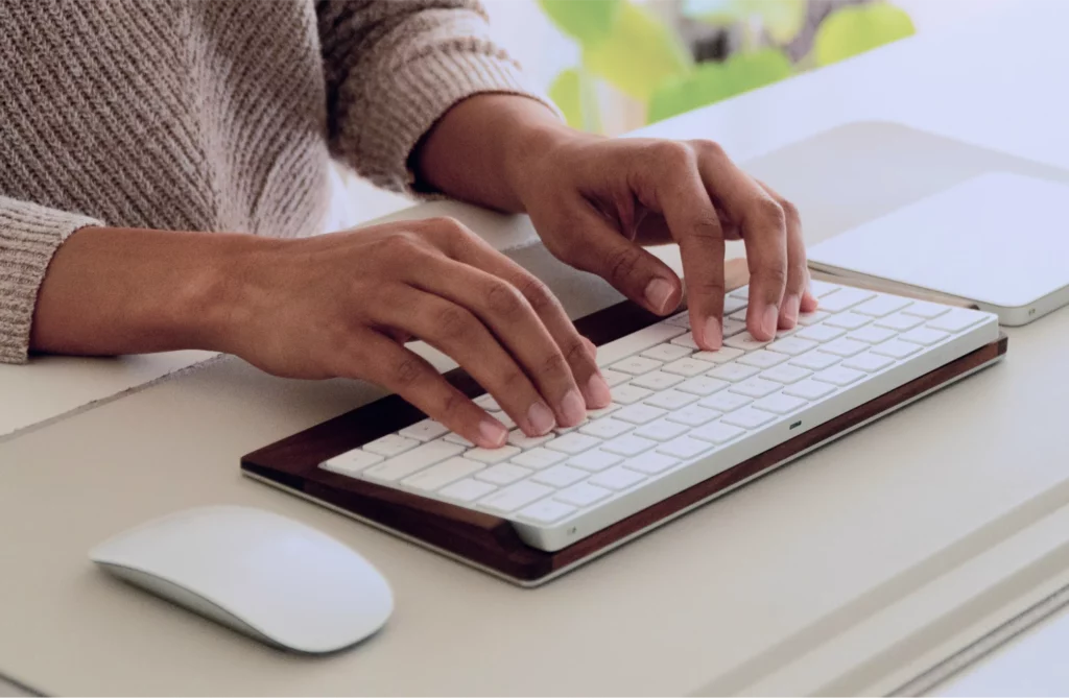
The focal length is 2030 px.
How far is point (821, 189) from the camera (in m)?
1.154
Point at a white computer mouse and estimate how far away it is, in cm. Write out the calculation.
Location: (255, 576)
Opposite edges: (100, 544), (392, 610)
Size in the image = sqrt((392 - 100)^2 + (610 - 544)^2) = 299 px
True size ≈ 10.8 cm
Depth = focal length * true size / size in the image = 2030 * 10.8 / 299 = 73.3 cm
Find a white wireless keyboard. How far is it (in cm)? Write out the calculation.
Location: (679, 410)
Opposite edges: (321, 464), (989, 314)
Size in the image = sqrt((989 - 321)^2 + (464 - 314)^2) = 685 px
True size ≈ 28.4 cm
Depth = focal length * true size / size in the image = 2030 * 28.4 / 685 = 84.2 cm
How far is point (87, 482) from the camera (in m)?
0.851
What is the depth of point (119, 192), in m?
1.139
